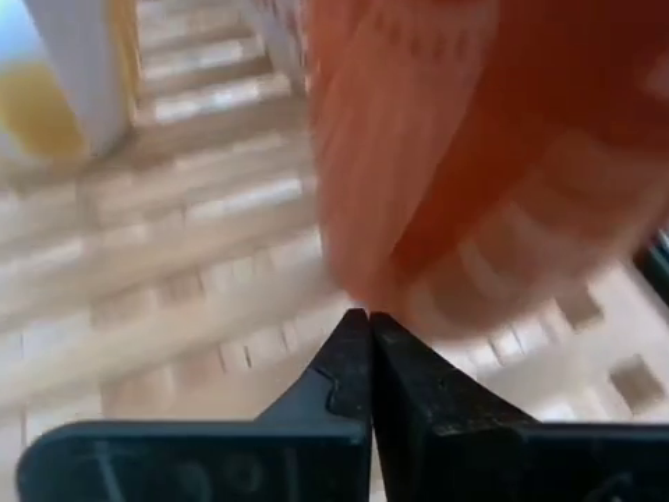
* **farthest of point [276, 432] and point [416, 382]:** point [416, 382]
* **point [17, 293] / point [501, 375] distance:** 14.7 cm
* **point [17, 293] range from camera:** 13.4 cm
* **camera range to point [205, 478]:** 3.4 cm
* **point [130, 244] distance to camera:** 14.6 cm
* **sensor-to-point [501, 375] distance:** 13.4 cm
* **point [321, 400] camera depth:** 6.4 cm
